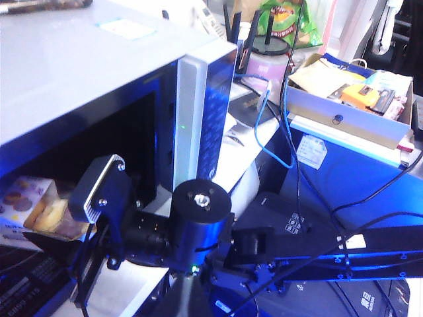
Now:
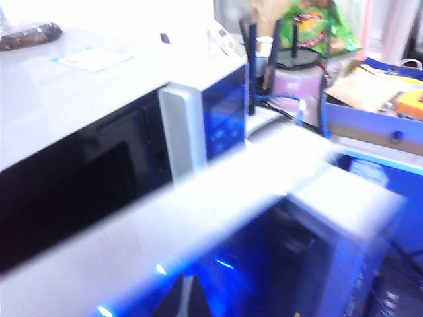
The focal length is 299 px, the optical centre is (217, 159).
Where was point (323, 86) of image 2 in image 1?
[288, 72]
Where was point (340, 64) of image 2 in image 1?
[304, 55]
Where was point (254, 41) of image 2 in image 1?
[238, 26]
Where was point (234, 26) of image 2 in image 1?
[217, 7]
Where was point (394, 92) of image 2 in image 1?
[342, 83]
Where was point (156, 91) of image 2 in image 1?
[178, 59]
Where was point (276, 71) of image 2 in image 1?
[251, 54]
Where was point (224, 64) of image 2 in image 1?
[222, 47]
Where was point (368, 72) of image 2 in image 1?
[324, 65]
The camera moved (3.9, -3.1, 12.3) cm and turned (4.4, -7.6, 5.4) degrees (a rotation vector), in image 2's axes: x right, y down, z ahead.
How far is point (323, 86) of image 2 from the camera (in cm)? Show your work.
Same point in image 1: (288, 72)
Lens distortion: small
With the camera's turn undone = (288, 72) rotated by (-4.4, 7.6, -5.4) degrees = (322, 85)
Disparity in x = 322 - 323 = -1 px, too small to triangulate
Depth by eye ≈ 64.9 cm
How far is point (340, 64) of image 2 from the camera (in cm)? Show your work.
Same point in image 1: (304, 55)
Lens distortion: small
With the camera's turn undone = (304, 55) rotated by (-4.4, 7.6, -5.4) degrees = (337, 66)
Disparity in x = 337 - 340 = -3 px, too small to triangulate
Depth by eye ≈ 81.1 cm
